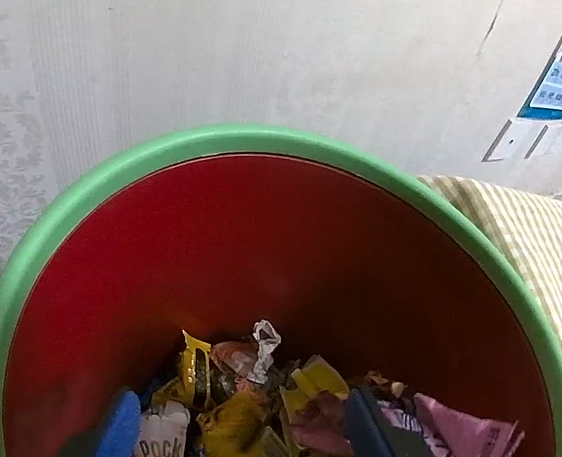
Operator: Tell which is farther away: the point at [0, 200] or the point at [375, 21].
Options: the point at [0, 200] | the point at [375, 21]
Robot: the point at [375, 21]
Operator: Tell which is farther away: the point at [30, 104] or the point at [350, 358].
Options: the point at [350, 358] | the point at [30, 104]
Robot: the point at [350, 358]
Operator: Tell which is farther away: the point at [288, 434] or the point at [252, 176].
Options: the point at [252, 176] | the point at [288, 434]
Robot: the point at [288, 434]
